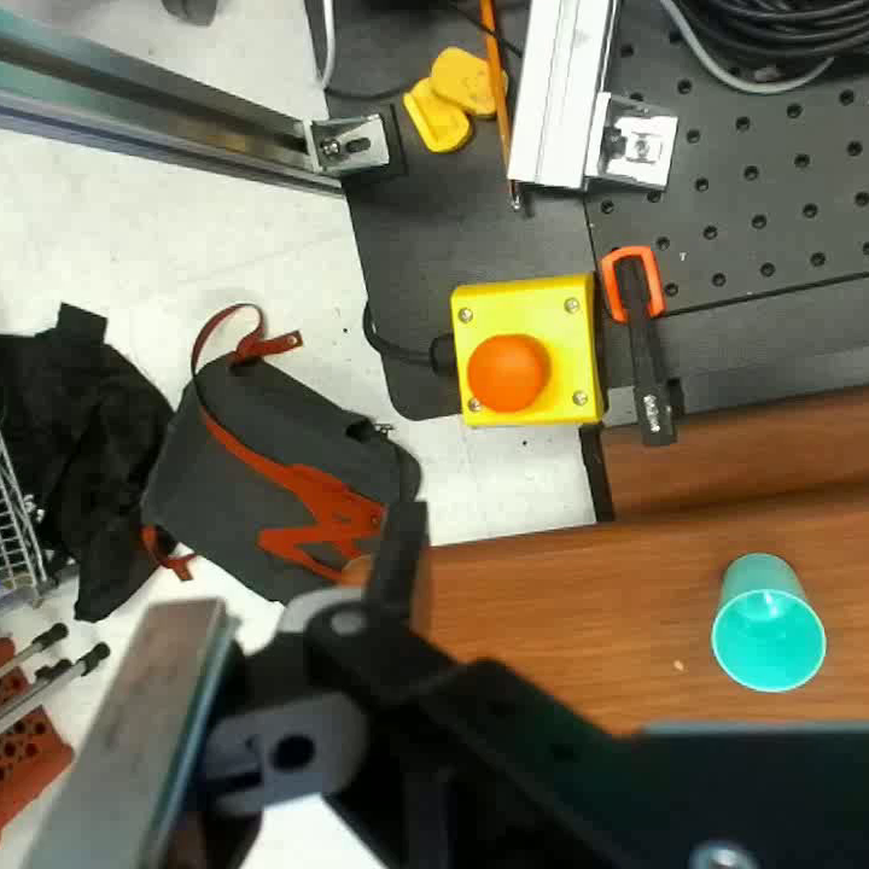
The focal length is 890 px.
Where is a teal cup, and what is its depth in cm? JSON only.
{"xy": [769, 633], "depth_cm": 41.0}
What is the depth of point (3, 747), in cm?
134.1
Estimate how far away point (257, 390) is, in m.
1.220
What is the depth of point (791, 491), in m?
1.055
